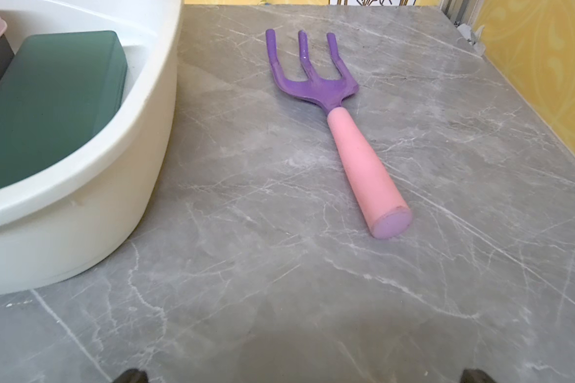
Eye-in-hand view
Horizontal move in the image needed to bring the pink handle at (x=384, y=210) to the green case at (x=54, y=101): left.
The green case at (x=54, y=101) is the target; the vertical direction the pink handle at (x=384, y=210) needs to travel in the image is up.
